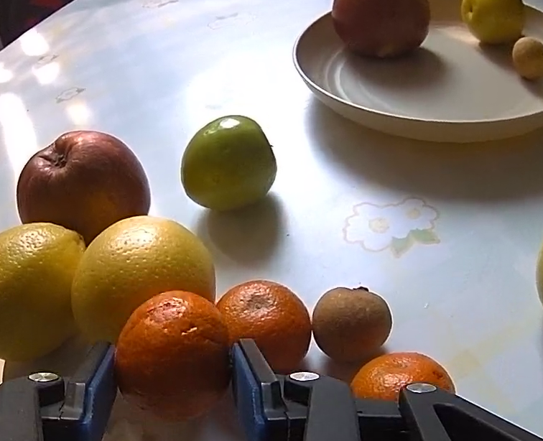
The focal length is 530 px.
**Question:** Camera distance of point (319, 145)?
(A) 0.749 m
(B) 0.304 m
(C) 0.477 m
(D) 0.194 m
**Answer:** (B) 0.304 m

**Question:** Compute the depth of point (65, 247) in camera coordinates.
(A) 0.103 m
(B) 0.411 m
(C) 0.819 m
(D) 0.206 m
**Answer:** (D) 0.206 m

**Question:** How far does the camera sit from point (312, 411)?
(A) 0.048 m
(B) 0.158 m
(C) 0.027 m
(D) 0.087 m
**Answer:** (D) 0.087 m

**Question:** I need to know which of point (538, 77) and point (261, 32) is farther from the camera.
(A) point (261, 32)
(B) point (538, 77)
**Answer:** (A) point (261, 32)

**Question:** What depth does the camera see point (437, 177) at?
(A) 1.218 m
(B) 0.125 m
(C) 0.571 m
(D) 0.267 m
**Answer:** (D) 0.267 m

